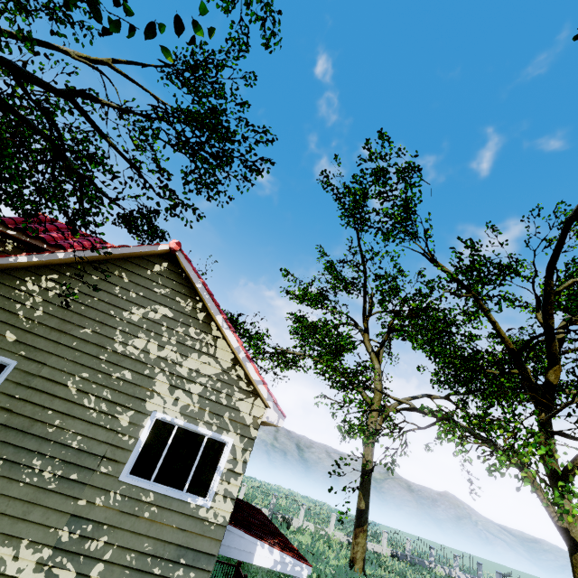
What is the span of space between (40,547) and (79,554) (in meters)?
0.67

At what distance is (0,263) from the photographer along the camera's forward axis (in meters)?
6.57

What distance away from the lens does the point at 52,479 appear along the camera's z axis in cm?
569

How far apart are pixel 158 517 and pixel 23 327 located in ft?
16.6

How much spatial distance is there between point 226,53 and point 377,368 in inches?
1025

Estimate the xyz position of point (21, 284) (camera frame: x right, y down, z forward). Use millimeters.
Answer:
(-6287, -117, 6785)

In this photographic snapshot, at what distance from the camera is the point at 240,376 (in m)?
7.60

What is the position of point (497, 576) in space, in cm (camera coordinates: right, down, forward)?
(2168, 2995, 3009)

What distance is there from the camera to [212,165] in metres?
7.33

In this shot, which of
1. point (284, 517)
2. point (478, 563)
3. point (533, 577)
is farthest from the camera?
point (533, 577)

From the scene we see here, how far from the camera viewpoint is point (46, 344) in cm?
650

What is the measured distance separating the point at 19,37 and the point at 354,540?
1217 inches

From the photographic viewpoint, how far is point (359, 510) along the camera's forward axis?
73.0 ft

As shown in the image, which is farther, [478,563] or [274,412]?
[478,563]

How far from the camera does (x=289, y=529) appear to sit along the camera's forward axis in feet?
89.6

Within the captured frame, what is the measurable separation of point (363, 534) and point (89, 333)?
2490cm

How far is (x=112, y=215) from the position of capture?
646 cm

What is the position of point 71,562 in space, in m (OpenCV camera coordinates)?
(-4.01, 5.05, 5.34)

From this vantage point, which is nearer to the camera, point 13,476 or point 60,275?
point 13,476

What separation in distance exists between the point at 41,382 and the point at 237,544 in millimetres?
6485

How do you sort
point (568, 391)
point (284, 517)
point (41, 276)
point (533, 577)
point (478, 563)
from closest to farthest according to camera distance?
1. point (41, 276)
2. point (568, 391)
3. point (284, 517)
4. point (478, 563)
5. point (533, 577)

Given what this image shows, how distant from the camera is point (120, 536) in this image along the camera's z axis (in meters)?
5.69

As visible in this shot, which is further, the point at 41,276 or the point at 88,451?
the point at 41,276
